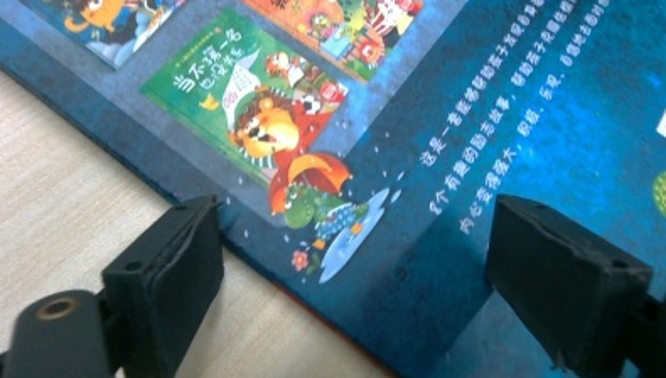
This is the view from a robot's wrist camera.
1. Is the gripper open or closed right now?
The gripper is open.
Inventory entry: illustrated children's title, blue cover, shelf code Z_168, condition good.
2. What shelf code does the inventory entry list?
Z_168
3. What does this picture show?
It shows a black two-fingered gripper over a blue illustrated cover with Chinese writing, lying on a light wooden-looking surface.
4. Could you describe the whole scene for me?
A dark blue printed cover with cartoon animal artwork and white Chinese text lies on a pale wood-grain surface. Two black gripper fingers reach in from the lower left and lower right. The cover shows small pictures of other covers, including a green one with an orange lion-like character near it.
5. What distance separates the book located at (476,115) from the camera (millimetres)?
Somewhere near 122mm.
